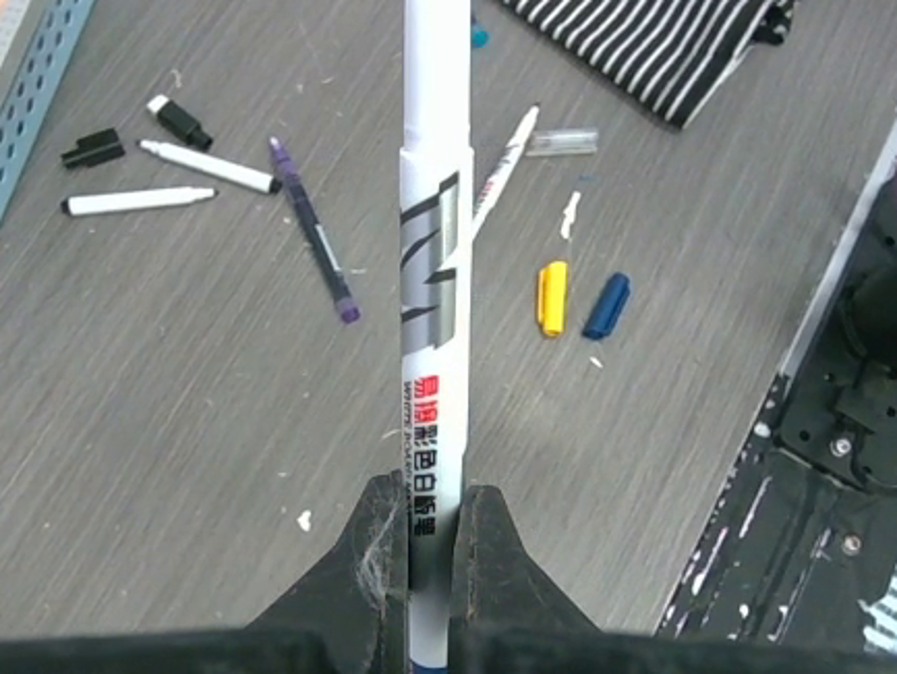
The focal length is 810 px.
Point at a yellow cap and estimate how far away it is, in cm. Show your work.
Location: (552, 283)
Opposite edges: (552, 262), (552, 337)
Apparent size = 337 - 262 = 75 px
True size ≈ 4.3 cm
Depth = focal length · true size / apparent size = 810 · 4.3 / 75 = 46.4 cm
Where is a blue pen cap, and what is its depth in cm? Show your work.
Location: (612, 301)
Opposite edges: (593, 338), (624, 277)
Apparent size = √((624 - 593)² + (338 - 277)²) = 68 px
True size ≈ 4.1 cm
Depth = focal length · true size / apparent size = 810 · 4.1 / 68 = 48.8 cm
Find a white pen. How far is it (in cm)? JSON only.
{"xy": [243, 177], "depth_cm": 45.9}
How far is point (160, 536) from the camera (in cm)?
41.7
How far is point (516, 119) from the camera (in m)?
0.494
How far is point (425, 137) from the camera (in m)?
0.099
